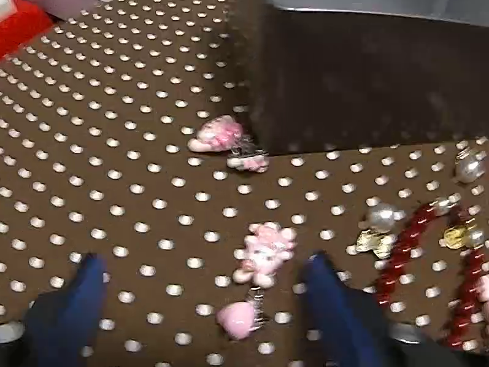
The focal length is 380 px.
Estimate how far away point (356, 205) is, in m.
0.141
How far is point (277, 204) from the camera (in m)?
0.142
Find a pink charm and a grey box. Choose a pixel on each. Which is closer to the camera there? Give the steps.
Pink charm: pixel (220, 135), depth ≈ 15.5 cm
Grey box: pixel (366, 38), depth ≈ 11.0 cm
Compare the depths: 11.0 < 15.5
Closer: grey box
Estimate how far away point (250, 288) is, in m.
0.122
